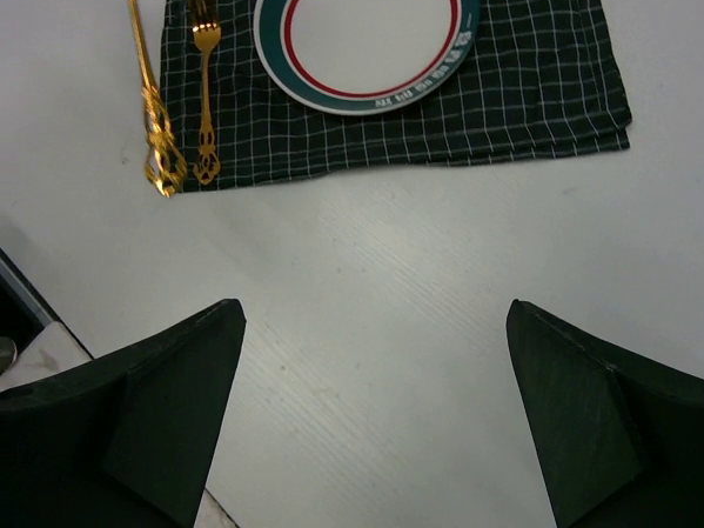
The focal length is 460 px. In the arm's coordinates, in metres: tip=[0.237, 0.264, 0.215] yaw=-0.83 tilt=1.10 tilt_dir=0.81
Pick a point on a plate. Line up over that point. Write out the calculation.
Plate: pixel (367, 28)
Where the gripper would land: (413, 338)
Offset right in the image ≈ -0.035 m
Offset up in the image ≈ 0.272 m
Image right, in the arm's axes = (cos(yaw), sin(yaw)) = (cos(-0.83), sin(-0.83)) = (0.675, -0.738)
Image up, in the arm's axes = (-sin(yaw), cos(yaw)) = (0.738, 0.675)
Move = offset right × image right + offset up × image up = -0.035 × (0.675, -0.738) + 0.272 × (0.738, 0.675) = (0.177, 0.209) m
Target = tip + move = (0.237, 0.264) + (0.177, 0.209) = (0.414, 0.473) m
Length of the move = √(0.177² + 0.209²) = 0.274 m
Lined up before the move (within 0.02 m)? 0.274 ≥ 0.02, so no
